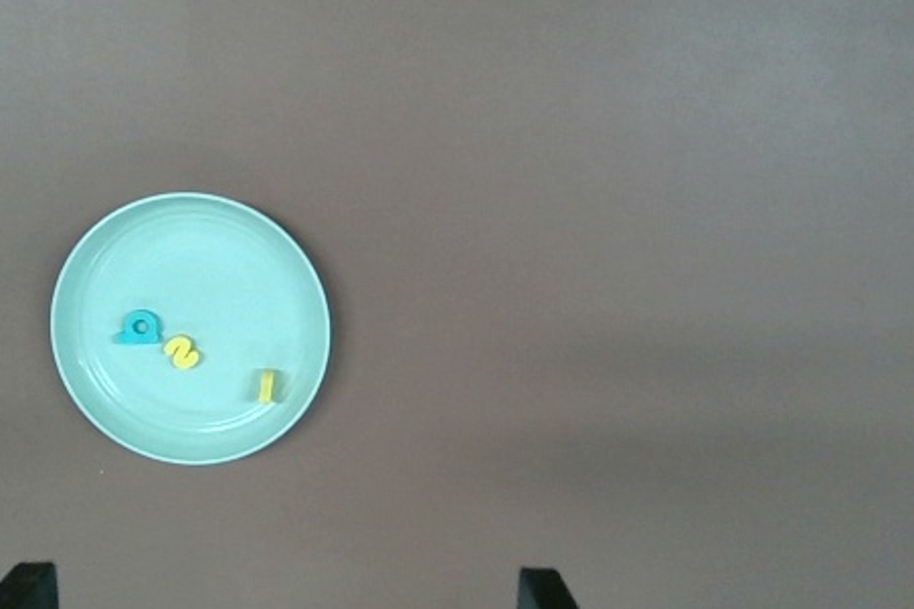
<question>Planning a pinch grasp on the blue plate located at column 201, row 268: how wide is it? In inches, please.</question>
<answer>7.8 inches.</answer>
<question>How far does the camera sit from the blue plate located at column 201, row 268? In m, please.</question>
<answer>0.566 metres.</answer>
